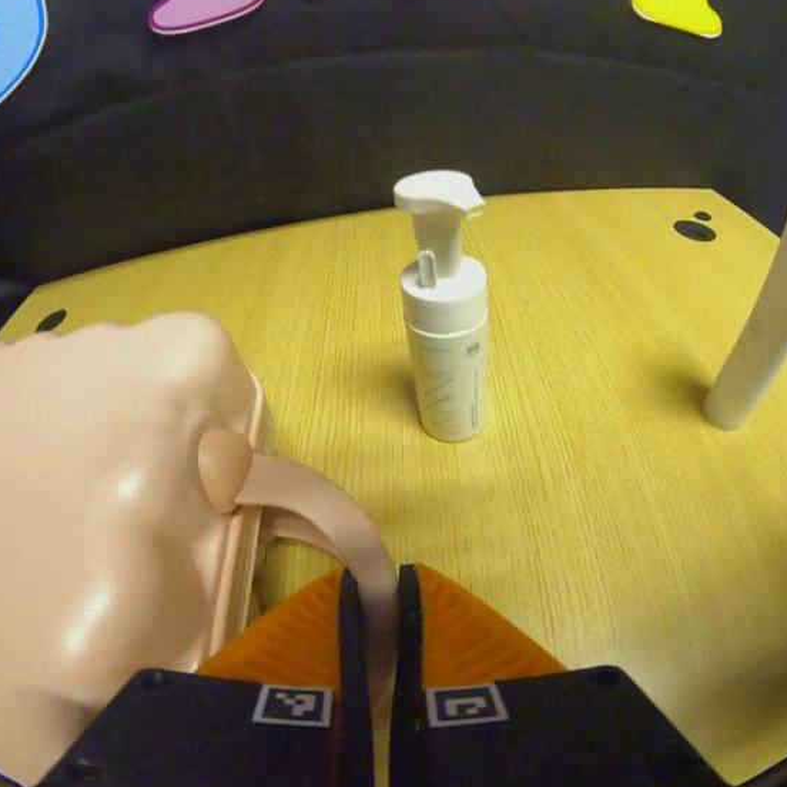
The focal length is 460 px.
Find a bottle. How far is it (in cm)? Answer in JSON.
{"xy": [434, 194], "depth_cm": 18.8}
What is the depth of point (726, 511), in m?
0.21
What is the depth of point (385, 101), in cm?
41.6
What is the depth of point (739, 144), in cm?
44.8
